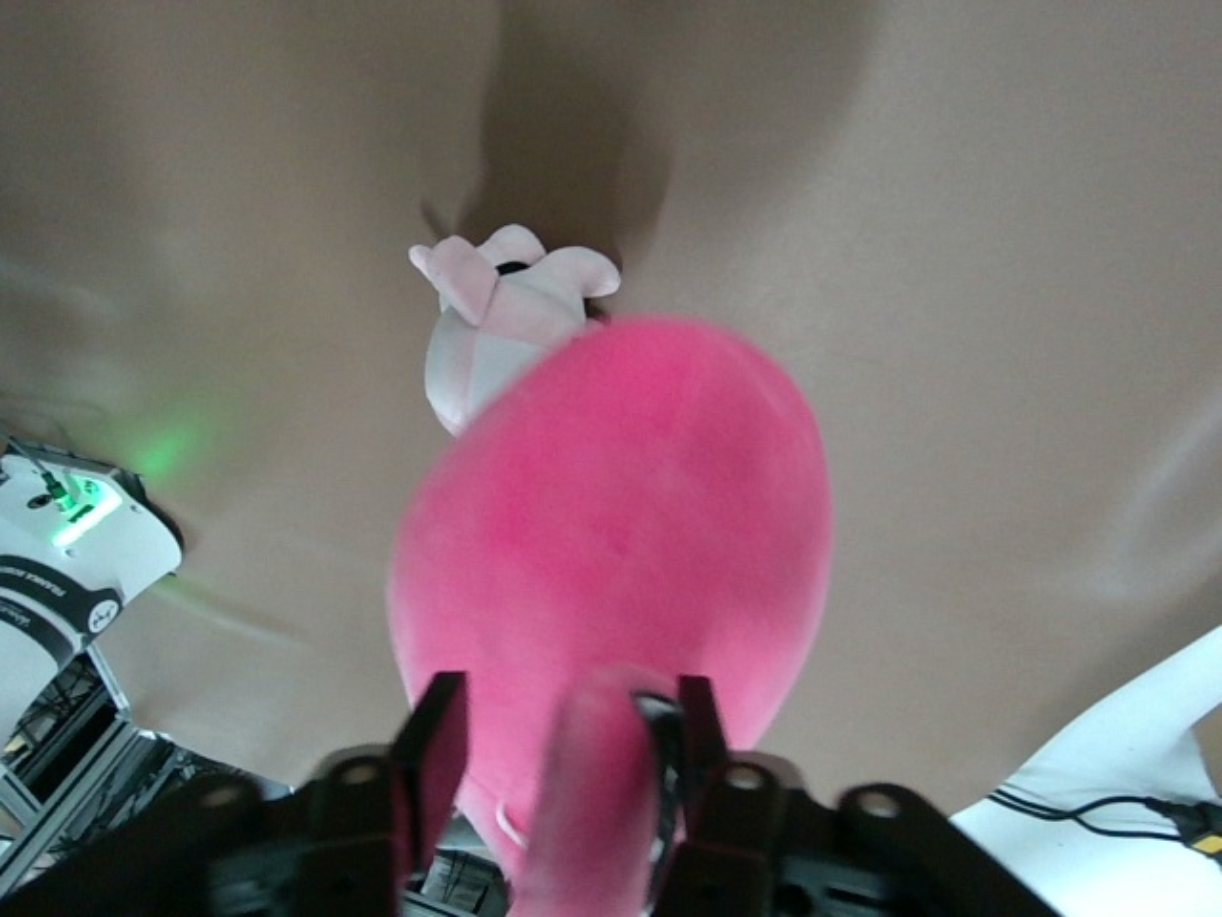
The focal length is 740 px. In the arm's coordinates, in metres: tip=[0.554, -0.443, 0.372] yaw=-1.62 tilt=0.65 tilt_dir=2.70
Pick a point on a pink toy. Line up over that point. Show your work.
Pink toy: pixel (631, 516)
Where the gripper would land: (570, 746)
Gap right in the image ~ 0.001 m
Gap up in the image ~ 0.022 m
Image right, in the arm's axes = (cos(yaw), sin(yaw)) = (cos(-1.62), sin(-1.62)) = (-0.049, -0.999)
Image up, in the arm's axes = (-sin(yaw), cos(yaw)) = (0.999, -0.049)
Move = gap right * image right + gap up * image up = 0.001 * (-0.049, -0.999) + 0.022 * (0.999, -0.049) = (0.022, -0.002) m
Target = tip + move = (0.554, -0.443) + (0.022, -0.002) = (0.576, -0.445) m
Distance to move = sqrt(0.022**2 + (-0.002)**2) = 0.022 m
Lined up before moving (within 0.02 m)? 0.022 >= 0.02, so no
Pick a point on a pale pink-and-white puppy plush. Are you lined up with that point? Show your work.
Pale pink-and-white puppy plush: pixel (499, 314)
Where the gripper would land: (570, 746)
Gap right in the image ~ -0.123 m
Gap up in the image ~ -0.034 m (measured parallel to the ground, though from here the point appears above the landing spot)
Image right, in the arm's axes = (cos(yaw), sin(yaw)) = (cos(-1.62), sin(-1.62)) = (-0.049, -0.999)
Image up, in the arm's axes = (-sin(yaw), cos(yaw)) = (0.999, -0.049)
Move = gap right * image right + gap up * image up = -0.123 * (-0.049, -0.999) + (-0.034) * (0.999, -0.049) = (-0.028, 0.125) m
Target = tip + move = (0.554, -0.443) + (-0.028, 0.125) = (0.526, -0.318) m
Distance to move = sqrt((-0.028)**2 + 0.125**2) = 0.128 m
Lined up (within 0.02 m)? 0.128 >= 0.02, so no
